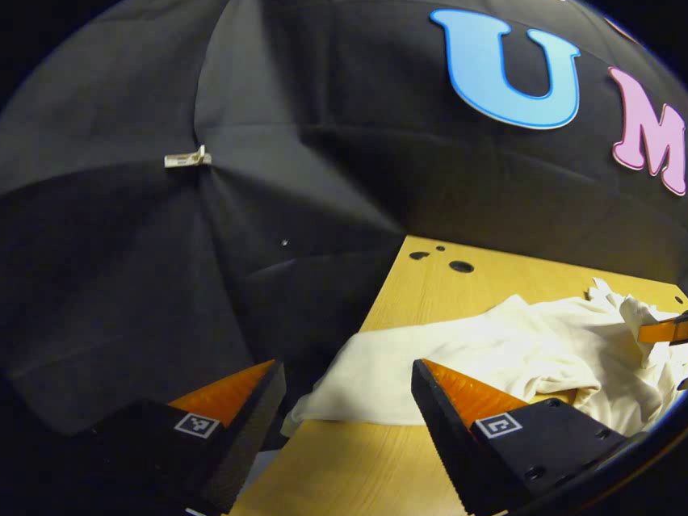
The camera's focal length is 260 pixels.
1. In the actual world, the point at (388, 146) is how far from the point at (393, 334)? Tell me briefly.
It's about 0.411 meters.
2. Judge whether the point at (531, 293) lies more than 0.22 meters away from the camera.
Yes
3. distance from the point at (243, 330) to the point at (426, 386)? Tell me briefly.
0.525 meters or so.
4. Next: the point at (243, 330) or the point at (144, 127), which is closer to the camera? Tell me briefly.
The point at (144, 127) is in front.
5. How far is the point at (396, 444) to the point at (144, 127)? Tell me briefly.
About 0.583 meters apart.
